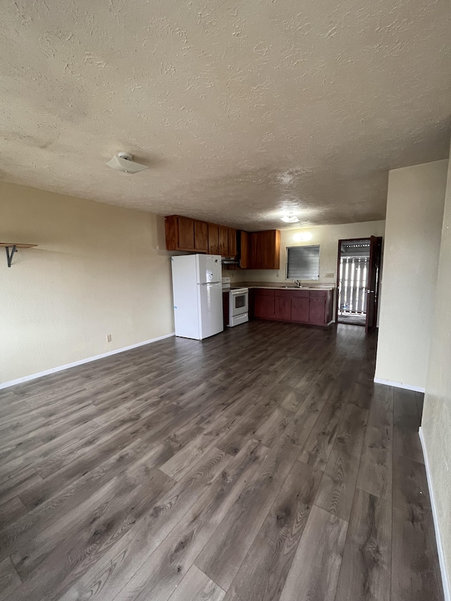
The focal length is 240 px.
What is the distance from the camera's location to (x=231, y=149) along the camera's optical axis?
2094 mm

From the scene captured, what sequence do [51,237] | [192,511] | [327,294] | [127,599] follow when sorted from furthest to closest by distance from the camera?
[327,294], [51,237], [192,511], [127,599]

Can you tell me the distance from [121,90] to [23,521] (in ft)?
8.28

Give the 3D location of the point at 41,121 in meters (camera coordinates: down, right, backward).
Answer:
(-1.24, -1.28, -1.67)

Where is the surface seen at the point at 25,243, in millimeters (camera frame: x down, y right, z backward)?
(-713, -2496, -3004)

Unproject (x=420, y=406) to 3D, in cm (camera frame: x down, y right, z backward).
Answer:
(104, 191, -236)

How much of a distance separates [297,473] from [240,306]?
4505 mm

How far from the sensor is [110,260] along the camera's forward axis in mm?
3928

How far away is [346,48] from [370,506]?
2.42 meters

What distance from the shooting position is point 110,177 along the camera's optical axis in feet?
8.80

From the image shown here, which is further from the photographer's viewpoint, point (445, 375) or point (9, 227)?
point (9, 227)

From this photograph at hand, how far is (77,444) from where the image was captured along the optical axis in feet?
6.42

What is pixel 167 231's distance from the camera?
187 inches

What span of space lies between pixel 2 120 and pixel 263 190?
260 centimetres

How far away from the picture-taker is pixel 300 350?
13.3 ft

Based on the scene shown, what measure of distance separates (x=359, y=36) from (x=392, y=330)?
8.32 ft

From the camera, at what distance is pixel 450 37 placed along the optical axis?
3.56 feet

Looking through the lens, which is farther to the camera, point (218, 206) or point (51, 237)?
point (218, 206)

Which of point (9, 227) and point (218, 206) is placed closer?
point (9, 227)

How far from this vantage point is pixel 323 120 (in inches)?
66.9

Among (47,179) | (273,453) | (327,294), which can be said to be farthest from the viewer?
(327,294)

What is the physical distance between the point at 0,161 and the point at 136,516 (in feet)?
10.3

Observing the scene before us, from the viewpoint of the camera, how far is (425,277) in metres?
2.46
